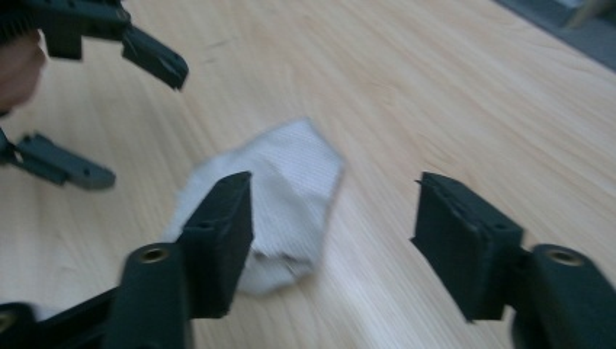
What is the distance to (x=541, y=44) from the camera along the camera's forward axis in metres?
0.307

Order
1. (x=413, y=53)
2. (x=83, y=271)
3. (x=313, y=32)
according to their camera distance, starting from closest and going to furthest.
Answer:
(x=83, y=271) → (x=413, y=53) → (x=313, y=32)

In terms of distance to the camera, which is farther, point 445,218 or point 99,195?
point 99,195

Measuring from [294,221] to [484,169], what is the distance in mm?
153

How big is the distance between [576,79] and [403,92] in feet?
0.509

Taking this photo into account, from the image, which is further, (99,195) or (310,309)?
(99,195)

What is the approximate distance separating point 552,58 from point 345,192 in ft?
0.805

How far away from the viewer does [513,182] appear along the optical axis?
0.233 m

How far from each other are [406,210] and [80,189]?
25.6 cm

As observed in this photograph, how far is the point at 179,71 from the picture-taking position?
0.202 m

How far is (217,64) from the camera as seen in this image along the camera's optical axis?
319mm

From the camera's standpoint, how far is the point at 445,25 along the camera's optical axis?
33.0cm

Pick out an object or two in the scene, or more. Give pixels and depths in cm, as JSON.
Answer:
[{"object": "tissue", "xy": [291, 181], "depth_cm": 22.2}]

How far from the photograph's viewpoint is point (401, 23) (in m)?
0.335

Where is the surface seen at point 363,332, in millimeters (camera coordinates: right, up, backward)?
(34, -95, -189)

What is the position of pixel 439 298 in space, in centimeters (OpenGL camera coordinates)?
(8.2, -7.8, -19.6)

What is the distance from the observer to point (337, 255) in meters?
0.213

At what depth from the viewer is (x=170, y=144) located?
0.888 feet
